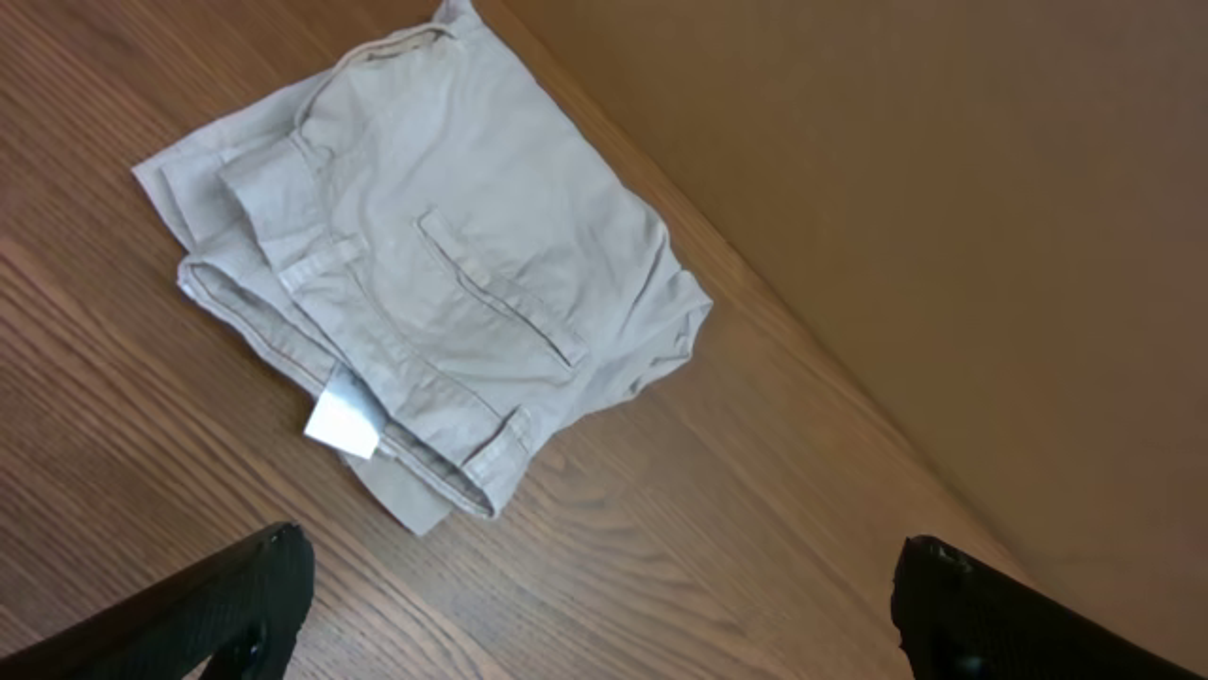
> Could you tell me whether the small white label would fit into a gap 7 centimetres wide?
Yep.
